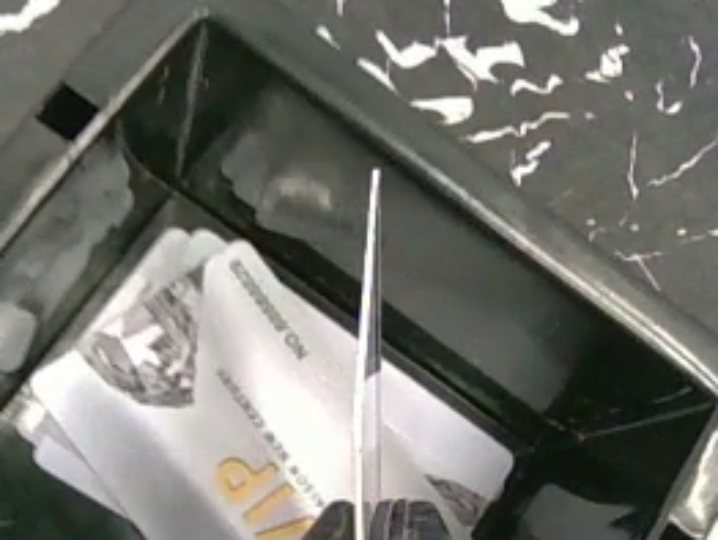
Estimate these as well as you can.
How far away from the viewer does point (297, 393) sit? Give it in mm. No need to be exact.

228

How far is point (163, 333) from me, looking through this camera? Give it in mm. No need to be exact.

225

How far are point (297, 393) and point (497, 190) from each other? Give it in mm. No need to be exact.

77

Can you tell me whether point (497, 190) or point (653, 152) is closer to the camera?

point (497, 190)

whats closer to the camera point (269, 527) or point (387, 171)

point (387, 171)

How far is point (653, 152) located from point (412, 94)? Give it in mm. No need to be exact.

63

